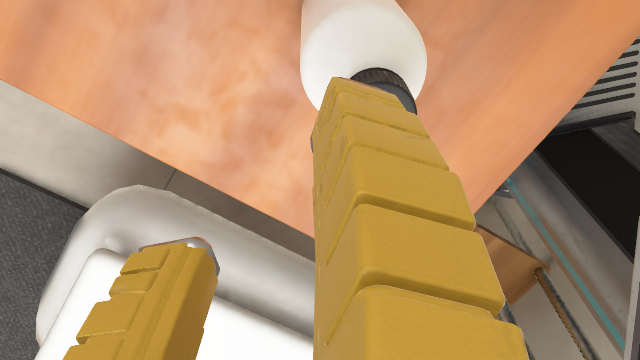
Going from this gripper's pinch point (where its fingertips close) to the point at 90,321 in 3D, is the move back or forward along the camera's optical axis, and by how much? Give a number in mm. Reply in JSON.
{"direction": "back", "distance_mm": 22}

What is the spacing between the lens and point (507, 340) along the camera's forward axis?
1.97 inches

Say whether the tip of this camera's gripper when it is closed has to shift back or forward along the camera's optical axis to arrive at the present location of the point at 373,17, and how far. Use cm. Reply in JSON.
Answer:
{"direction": "forward", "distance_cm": 7.9}

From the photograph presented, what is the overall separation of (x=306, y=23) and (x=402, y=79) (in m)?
0.09

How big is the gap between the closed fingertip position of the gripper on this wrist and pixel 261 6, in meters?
0.25

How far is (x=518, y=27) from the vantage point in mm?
361

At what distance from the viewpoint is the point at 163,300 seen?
0.12 metres

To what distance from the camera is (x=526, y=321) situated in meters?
1.51

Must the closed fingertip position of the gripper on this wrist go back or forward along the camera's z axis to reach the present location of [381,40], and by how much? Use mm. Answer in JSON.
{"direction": "forward", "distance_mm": 74}

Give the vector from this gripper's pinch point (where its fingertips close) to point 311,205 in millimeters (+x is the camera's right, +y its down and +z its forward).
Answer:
(-3, 4, 290)

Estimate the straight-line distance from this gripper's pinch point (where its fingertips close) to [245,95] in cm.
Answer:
25.9

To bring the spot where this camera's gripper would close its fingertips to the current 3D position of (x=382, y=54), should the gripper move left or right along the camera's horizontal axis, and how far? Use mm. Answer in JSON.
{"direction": "right", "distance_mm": 30}

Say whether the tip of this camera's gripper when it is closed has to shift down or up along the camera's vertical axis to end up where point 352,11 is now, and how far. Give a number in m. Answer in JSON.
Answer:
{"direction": "up", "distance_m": 0.091}

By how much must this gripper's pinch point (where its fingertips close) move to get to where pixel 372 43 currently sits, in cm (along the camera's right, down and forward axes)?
(2.6, -7.4, 7.2)

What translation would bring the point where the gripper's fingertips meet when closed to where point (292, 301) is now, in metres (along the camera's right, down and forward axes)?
(-0.051, 0.226, 0.885)

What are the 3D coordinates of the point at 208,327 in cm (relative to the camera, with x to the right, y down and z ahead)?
(-19.7, 26.1, 90.4)

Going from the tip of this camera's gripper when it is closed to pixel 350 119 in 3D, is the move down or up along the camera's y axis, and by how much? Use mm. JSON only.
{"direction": "up", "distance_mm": 28}

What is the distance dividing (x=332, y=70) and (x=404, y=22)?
0.04m

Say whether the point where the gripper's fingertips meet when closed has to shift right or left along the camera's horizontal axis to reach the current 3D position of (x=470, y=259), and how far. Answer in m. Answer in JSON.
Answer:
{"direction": "right", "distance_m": 0.022}
